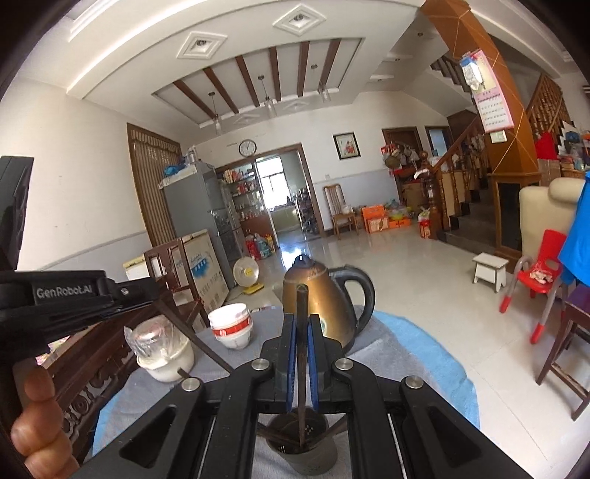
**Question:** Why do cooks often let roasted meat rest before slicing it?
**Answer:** Resting helps the meat hold on to its juices when it is cut.

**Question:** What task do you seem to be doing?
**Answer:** I seem to be putting a dark stick into a grey cup, or taking it out.

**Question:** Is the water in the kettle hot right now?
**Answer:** I can't tell from the photo.

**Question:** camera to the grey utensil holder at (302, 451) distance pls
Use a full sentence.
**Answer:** The picture puts the grey utensil holder at (302, 451) at a depth of 19 centimetres.

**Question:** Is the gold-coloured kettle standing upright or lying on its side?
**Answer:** The kettle is standing upright.

